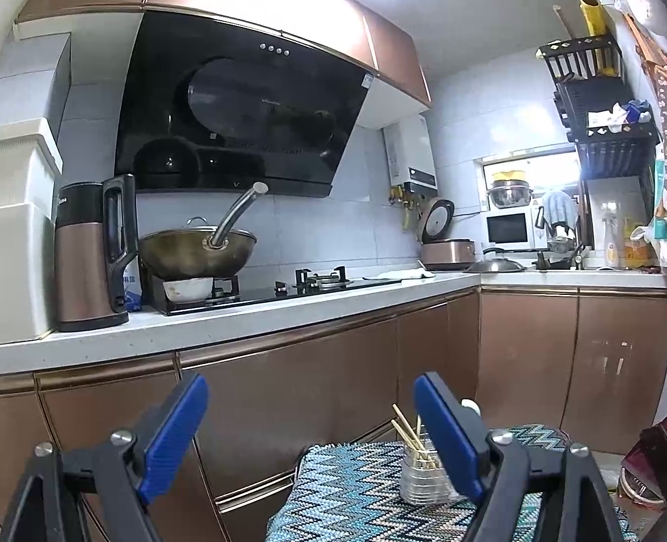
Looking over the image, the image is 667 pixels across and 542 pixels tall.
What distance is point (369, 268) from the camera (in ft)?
5.084

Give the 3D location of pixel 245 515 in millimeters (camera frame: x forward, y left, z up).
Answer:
(469, 179, -519)

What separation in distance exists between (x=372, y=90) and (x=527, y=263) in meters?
1.163

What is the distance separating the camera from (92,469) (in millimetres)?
53

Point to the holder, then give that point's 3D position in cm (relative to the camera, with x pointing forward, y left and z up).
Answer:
(425,478), at (37.9, -15.2, -32.0)

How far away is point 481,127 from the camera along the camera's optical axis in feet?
5.261

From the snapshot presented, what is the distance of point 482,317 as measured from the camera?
117.8 centimetres

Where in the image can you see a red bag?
[662,463]

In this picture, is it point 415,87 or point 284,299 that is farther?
point 415,87

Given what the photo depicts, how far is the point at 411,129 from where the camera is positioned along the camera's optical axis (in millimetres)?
1641

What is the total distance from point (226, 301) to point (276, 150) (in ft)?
1.981

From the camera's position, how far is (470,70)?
5.116 ft

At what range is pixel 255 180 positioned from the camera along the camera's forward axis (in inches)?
42.50

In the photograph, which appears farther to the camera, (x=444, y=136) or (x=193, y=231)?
(x=444, y=136)

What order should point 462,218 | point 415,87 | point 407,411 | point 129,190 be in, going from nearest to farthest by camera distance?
point 129,190 → point 407,411 → point 415,87 → point 462,218

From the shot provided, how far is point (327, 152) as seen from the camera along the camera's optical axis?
1.169m

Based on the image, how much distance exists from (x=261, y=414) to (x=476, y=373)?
103.9cm

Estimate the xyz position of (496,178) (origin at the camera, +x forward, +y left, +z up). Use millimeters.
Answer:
(1546, -960, 553)

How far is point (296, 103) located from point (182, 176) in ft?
1.495

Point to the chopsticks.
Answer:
(408, 433)
